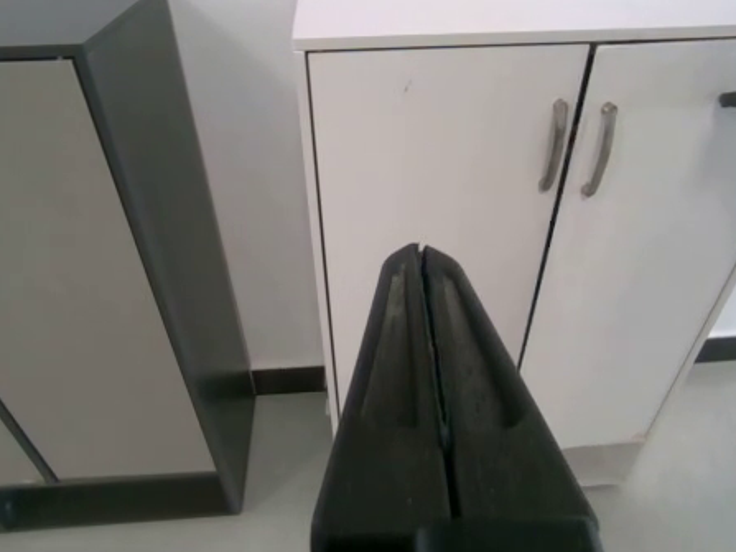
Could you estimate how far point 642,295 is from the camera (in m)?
0.63

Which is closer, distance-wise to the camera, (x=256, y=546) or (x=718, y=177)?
(x=718, y=177)

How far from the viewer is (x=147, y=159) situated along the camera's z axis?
1.908 feet

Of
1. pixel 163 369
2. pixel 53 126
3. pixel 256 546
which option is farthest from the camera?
pixel 256 546

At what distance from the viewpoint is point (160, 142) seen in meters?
0.62

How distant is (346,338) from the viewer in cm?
63.8

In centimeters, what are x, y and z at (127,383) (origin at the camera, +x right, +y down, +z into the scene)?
(-30.0, 13.4, 67.1)

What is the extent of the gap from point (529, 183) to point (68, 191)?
1.428 ft

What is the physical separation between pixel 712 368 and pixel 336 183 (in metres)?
0.97

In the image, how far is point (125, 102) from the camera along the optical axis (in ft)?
1.77

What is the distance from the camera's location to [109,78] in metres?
0.51

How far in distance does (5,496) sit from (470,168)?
2.927ft

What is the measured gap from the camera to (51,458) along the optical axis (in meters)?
0.76

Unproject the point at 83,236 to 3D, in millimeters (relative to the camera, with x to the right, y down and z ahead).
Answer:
(-282, -39, 535)

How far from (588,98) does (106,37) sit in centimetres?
44.1

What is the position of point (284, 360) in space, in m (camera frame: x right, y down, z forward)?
(-0.163, 0.165, 1.050)

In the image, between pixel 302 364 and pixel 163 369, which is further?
pixel 302 364

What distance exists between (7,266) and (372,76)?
16.49 inches

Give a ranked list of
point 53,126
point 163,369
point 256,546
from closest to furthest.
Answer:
point 53,126, point 163,369, point 256,546

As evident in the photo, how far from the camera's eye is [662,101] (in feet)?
1.59

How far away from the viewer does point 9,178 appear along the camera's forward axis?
49.1 cm

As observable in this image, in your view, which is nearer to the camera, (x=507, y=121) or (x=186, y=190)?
(x=507, y=121)

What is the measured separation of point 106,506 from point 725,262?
97.2 centimetres
